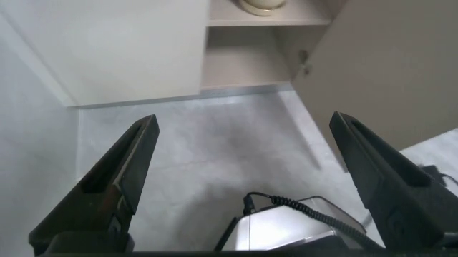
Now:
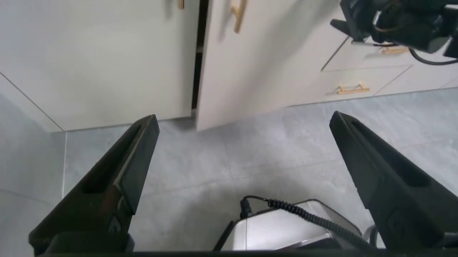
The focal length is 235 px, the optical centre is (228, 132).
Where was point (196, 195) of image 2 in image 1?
[204, 171]
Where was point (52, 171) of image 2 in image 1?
[69, 143]
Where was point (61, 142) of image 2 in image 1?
[77, 117]
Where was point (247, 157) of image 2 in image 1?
[253, 136]
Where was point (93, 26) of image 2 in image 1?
out of view
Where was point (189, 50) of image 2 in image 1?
[201, 23]
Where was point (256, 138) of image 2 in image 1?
[262, 118]
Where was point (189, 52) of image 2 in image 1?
[200, 25]
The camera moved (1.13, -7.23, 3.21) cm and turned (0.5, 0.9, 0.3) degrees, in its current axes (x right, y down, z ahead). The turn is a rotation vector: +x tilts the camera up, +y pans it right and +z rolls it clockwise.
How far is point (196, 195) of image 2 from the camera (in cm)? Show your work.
Match in image 1: (204, 171)
Lens distortion: small
With the camera's turn undone = (204, 171) rotated by (-0.5, -0.9, -0.3) degrees = (200, 173)
Disparity in y = 173 - 195 = -22 px
Pixels from centre = 173 - 132 = 41 px
Depth = (focal length * move down - pixels from centre * move ahead) / disparity = (235 * (-7.23) - 41 * 3.21) / (-22) = (-1699.05 - 131.61) / (-22) = -1830.66 / (-22) = 83.2 cm
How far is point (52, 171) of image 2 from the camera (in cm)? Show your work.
Match in image 1: (69, 143)
Lens distortion: small
With the camera's turn undone = (69, 143) rotated by (-0.5, -0.9, -0.3) degrees = (64, 146)
Disparity in y = 146 - 171 = -25 px
Pixels from centre = 146 - 132 = 14 px
Depth = (focal length * move down - pixels from centre * move ahead) / disparity = (235 * (-7.23) - 14 * 3.21) / (-25) = (-1699.05 - 44.94) / (-25) = -1743.99 / (-25) = 69.8 cm
